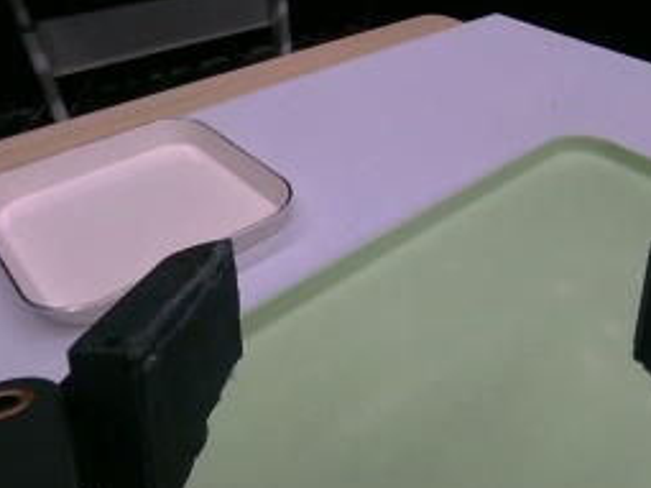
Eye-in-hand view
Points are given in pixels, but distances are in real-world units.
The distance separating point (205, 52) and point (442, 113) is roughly 202.6 cm.
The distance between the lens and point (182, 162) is 41.0 cm.
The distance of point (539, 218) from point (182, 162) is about 25.1 cm.
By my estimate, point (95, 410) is 6.6 cm from the camera.
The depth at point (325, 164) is 39.8 cm.
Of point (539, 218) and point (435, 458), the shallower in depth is point (435, 458).
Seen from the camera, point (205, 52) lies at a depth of 227.7 cm.
